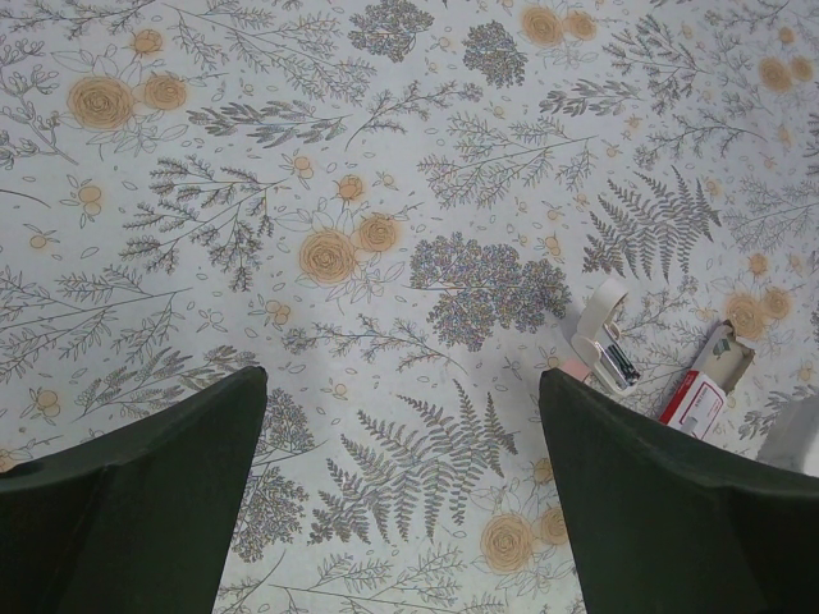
axial distance tip to the floral cloth at column 385, row 168	24 cm
the floral cloth at column 385, row 168 left or right of hand	left
